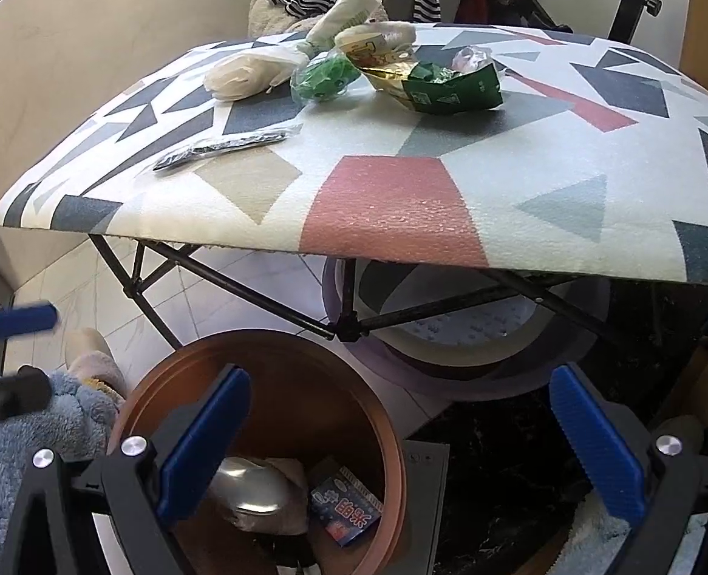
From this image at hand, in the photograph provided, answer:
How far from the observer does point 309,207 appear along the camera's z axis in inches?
7.18

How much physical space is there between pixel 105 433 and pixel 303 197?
52.1 centimetres

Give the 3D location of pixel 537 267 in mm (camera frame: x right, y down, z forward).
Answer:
(76, -8, 143)

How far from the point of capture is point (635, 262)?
0.128 meters

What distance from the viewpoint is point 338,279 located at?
54.9 cm

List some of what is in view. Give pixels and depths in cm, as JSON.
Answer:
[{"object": "cup", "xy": [368, 42], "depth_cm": 20.6}, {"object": "green carton", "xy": [450, 91], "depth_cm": 20.0}, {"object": "dark strip", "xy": [220, 152], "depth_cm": 23.9}, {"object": "blue packet", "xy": [344, 510], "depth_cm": 40.8}, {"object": "green bag", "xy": [326, 79], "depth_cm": 24.3}, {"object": "patterned table", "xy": [396, 203], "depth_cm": 17.2}]

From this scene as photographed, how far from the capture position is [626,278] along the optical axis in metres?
0.130

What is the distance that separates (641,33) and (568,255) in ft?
4.102

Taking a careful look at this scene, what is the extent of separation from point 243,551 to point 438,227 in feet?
1.483

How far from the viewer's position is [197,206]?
203 mm

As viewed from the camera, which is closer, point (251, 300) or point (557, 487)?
point (251, 300)

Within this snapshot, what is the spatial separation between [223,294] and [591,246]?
834 millimetres

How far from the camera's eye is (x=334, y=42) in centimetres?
36.3

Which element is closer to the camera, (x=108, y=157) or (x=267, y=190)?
(x=267, y=190)

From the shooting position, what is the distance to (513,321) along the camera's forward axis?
1.450 ft

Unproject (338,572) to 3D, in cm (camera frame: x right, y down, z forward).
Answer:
(-3.3, 35.6, 36.9)

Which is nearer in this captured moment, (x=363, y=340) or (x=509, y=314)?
(x=509, y=314)

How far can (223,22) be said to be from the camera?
0.960 metres
